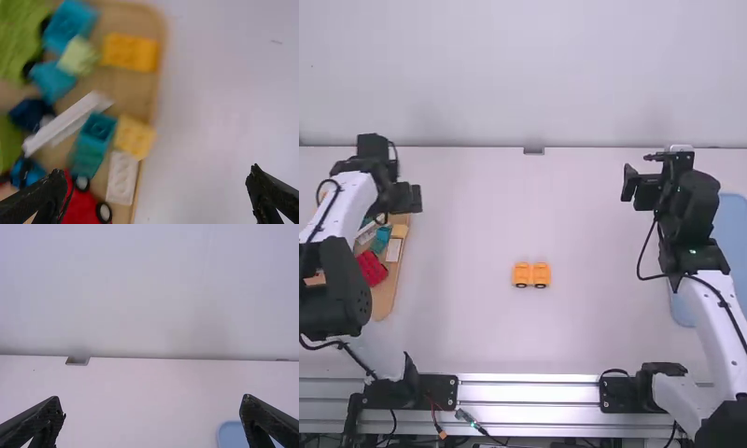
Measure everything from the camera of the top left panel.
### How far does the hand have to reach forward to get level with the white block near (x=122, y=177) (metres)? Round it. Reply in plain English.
The forward distance from the fingertips along the approach axis to the white block near (x=122, y=177) is 0.09 metres.

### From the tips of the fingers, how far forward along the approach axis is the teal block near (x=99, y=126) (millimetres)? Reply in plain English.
The approach-axis offset between the TCP and the teal block near (x=99, y=126) is 107 millimetres.

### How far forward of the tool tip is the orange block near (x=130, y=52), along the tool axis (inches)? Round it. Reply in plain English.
The remaining forward travel before the fingers are even with the orange block near (x=130, y=52) is 5 inches.

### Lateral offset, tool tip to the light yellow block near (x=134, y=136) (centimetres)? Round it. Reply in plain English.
The TCP must translate sideways to align with the light yellow block near (x=134, y=136), by 2 centimetres left.

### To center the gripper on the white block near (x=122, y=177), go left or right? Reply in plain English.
Relative to the gripper, the white block near (x=122, y=177) is on the left.

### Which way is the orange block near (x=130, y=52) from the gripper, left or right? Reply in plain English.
From the hand's current position, the orange block near (x=130, y=52) is to the left.

